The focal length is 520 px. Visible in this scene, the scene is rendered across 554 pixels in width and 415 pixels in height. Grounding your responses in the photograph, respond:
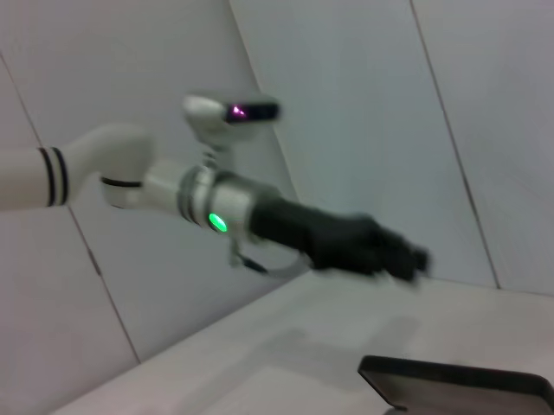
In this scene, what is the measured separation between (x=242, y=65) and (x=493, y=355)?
0.661 metres

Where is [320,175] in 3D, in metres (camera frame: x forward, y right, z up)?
(0.945, 0.068, 0.061)

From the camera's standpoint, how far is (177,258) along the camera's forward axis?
0.920 m

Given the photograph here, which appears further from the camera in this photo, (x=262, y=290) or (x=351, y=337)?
(x=262, y=290)

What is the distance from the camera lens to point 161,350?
900mm

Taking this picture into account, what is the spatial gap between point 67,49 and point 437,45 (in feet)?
1.811

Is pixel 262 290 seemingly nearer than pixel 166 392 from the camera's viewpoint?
No

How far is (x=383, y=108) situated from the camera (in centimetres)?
76.6

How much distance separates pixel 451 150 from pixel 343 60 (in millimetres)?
219

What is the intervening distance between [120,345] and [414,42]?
2.128 ft

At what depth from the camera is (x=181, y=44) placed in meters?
0.915

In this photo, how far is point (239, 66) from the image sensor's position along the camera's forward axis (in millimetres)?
970

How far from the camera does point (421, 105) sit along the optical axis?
71.2 centimetres

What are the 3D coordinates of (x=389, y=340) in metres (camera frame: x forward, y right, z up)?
(0.650, 0.131, -0.163)

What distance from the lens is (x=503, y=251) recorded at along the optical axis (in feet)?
2.284

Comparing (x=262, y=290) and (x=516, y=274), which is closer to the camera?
(x=516, y=274)

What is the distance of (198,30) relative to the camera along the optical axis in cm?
93.2

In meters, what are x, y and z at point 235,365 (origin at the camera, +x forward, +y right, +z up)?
(0.724, -0.066, -0.216)

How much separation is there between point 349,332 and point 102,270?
0.415 metres

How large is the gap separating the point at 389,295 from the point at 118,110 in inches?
20.66

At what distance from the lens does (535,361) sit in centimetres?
53.0
